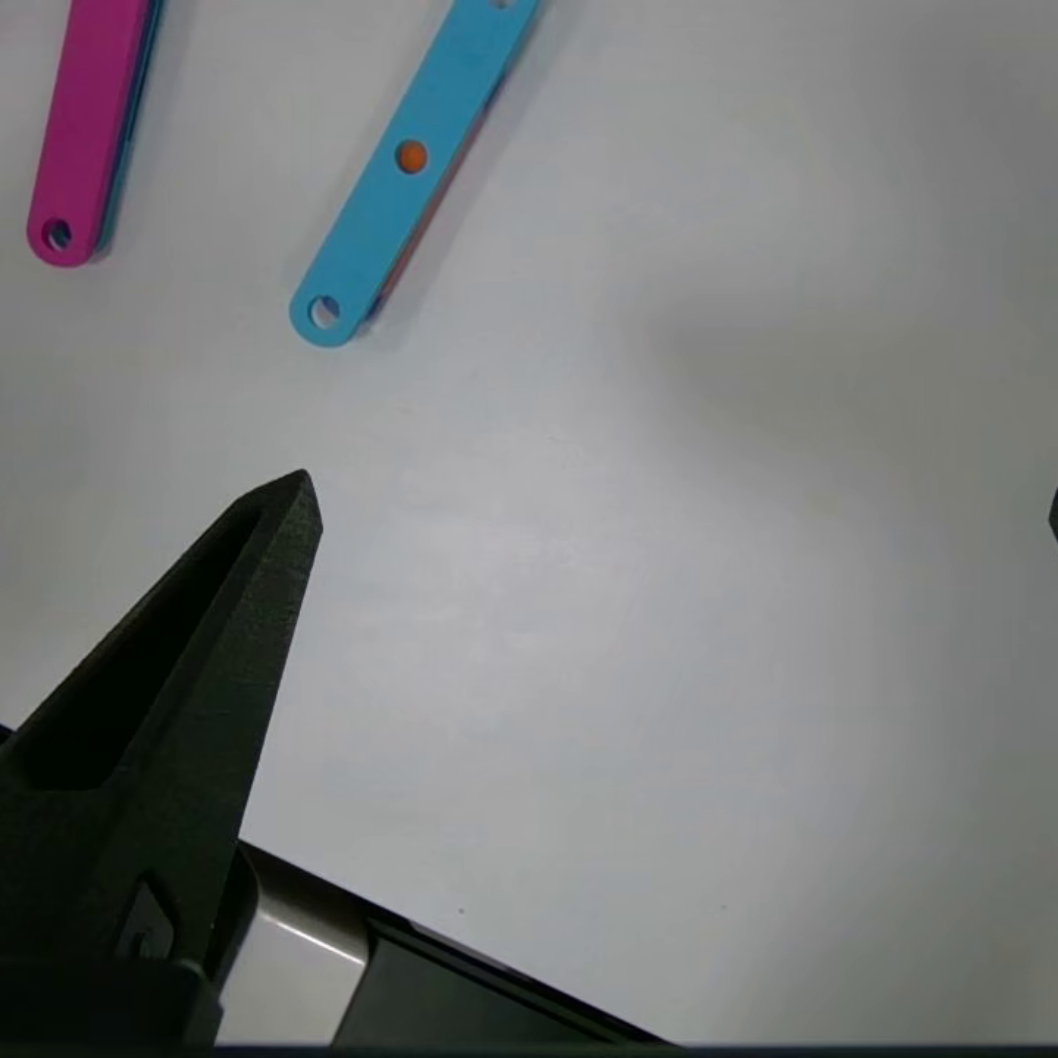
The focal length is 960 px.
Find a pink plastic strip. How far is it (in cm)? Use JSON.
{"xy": [85, 166], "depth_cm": 27.5}
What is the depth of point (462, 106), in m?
0.263
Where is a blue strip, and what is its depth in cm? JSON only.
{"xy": [393, 222], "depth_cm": 27.0}
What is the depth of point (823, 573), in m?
0.289
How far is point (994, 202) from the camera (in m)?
0.268
